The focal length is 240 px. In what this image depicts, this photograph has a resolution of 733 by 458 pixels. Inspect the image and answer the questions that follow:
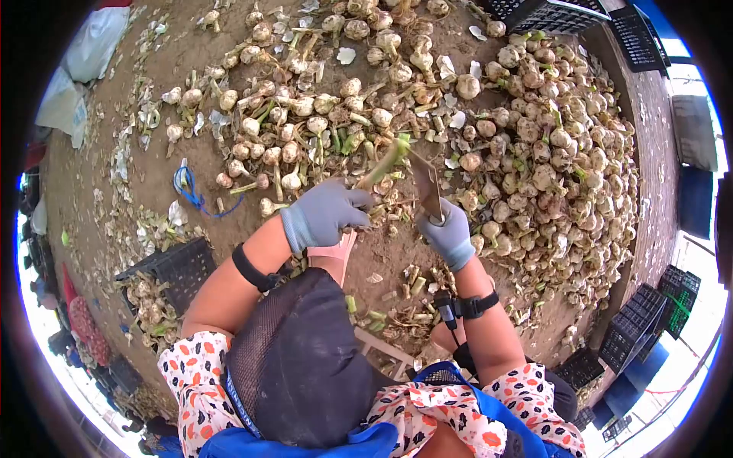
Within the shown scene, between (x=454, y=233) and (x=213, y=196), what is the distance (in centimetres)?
60.7

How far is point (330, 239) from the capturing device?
32.9 centimetres

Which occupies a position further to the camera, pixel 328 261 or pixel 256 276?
pixel 328 261

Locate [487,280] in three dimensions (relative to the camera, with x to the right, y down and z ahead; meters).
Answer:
(0.187, 0.084, 0.362)

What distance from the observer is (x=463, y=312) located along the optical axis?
1.170 ft

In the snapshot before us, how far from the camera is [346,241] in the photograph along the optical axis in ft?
1.752

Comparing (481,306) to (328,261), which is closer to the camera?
(481,306)

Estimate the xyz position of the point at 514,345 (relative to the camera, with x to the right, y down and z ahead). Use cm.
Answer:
(23.0, 19.1, 30.9)

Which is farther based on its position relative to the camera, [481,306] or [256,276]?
[481,306]

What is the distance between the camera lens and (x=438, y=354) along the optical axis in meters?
0.713

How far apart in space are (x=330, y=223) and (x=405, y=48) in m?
0.462

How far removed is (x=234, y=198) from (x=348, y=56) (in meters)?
0.458

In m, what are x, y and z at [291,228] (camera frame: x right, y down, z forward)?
(-0.115, -0.004, 0.304)

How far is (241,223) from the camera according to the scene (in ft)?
1.849

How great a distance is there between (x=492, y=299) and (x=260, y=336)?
0.343 m

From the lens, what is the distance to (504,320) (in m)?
0.323

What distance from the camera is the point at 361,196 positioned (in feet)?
1.094

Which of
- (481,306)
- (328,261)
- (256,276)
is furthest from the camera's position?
(328,261)

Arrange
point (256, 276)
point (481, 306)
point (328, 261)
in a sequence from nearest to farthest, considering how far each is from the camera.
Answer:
point (256, 276), point (481, 306), point (328, 261)

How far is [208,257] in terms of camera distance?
547 mm

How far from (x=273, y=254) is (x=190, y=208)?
47.4cm

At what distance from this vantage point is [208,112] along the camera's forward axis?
1.521 feet

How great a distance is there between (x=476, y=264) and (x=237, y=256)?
1.203 feet
